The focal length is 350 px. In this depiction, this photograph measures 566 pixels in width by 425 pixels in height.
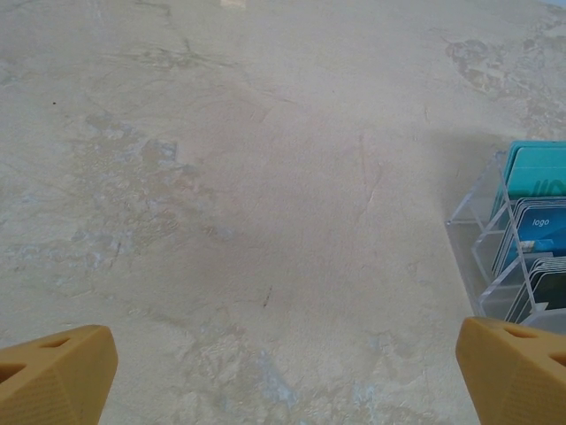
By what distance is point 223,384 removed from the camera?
19.7 centimetres

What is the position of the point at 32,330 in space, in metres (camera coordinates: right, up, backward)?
(-0.141, -0.068, -0.194)

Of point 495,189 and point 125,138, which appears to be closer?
point 495,189

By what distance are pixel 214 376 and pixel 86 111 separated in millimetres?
215

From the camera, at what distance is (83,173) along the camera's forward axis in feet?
0.788

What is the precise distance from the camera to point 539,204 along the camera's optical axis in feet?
0.683

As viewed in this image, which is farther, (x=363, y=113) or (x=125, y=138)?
(x=363, y=113)

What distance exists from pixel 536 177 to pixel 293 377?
20.0 centimetres

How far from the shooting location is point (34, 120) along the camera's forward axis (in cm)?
25.3

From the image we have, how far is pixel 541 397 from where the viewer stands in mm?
65

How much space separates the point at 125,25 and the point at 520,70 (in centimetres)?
40.2

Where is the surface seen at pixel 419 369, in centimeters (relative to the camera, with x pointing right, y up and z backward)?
(8.9, -10.1, -21.6)

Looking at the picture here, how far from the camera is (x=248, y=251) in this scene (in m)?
0.233

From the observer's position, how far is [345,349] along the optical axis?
21.5 centimetres

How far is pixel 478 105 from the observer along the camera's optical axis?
0.331 m

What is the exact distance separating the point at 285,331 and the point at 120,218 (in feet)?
0.431

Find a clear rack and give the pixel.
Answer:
(495, 240)
